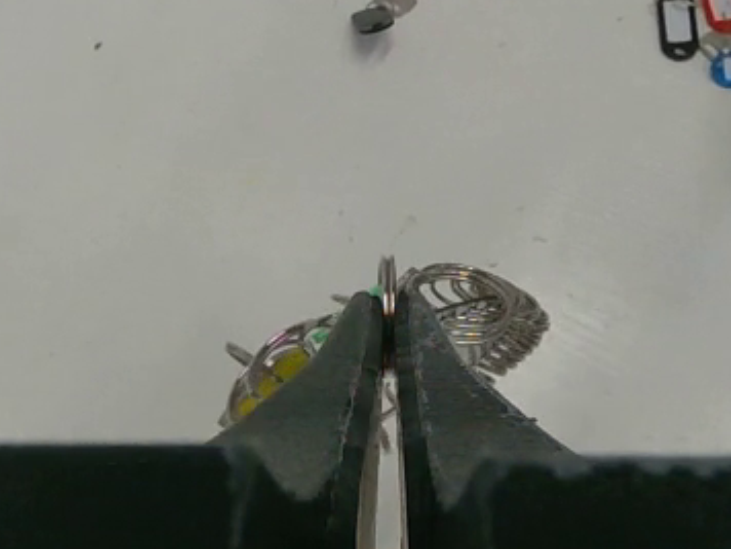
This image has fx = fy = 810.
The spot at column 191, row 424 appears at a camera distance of 16.4 in.
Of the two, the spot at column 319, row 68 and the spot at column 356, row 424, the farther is the spot at column 319, row 68.
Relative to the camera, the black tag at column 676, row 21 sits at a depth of 18.4 in.
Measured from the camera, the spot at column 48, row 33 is 19.8 in away.
